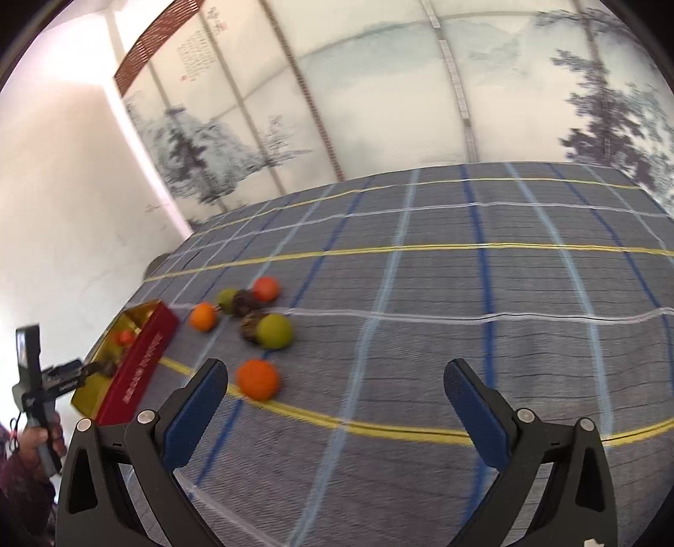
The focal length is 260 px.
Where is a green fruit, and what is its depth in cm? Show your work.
Location: (274, 333)
Endpoints: (256, 331), (293, 331)
Size in pixels = 293 − 256 = 37 px
Actual size ≈ 3.6 cm
Distance from the camera = focal length × actual size ÷ size in pixels = 260 × 3.6 ÷ 37 = 25.3 cm
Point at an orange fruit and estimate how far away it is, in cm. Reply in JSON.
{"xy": [258, 378], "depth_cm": 19.9}
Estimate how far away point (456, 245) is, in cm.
27.9
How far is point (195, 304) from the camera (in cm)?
39.7
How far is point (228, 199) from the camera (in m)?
1.46
